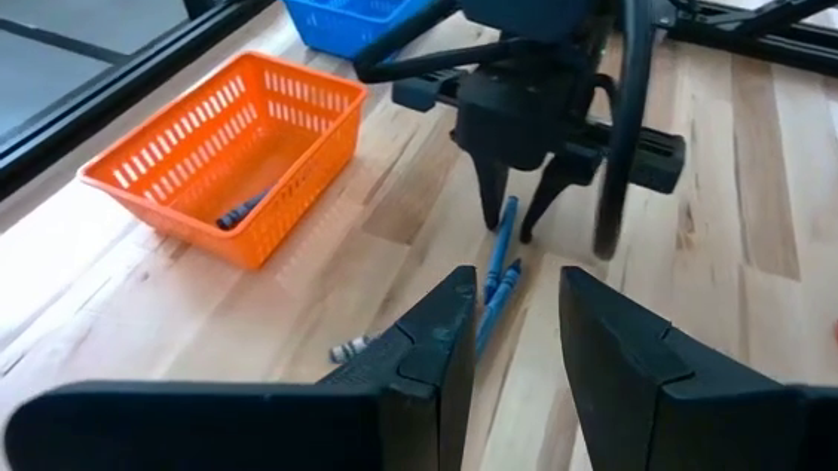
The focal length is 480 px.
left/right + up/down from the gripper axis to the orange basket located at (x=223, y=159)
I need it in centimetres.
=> The gripper should go 20.6 cm left and 3.5 cm down.
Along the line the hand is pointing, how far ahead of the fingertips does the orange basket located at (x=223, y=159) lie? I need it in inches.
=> 10.2 in ahead.
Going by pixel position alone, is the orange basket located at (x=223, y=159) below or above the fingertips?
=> In the image, the orange basket located at (x=223, y=159) is above the fingertips.
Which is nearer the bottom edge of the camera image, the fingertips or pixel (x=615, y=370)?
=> Pixel (x=615, y=370) is closer to the bottom edge than the fingertips.
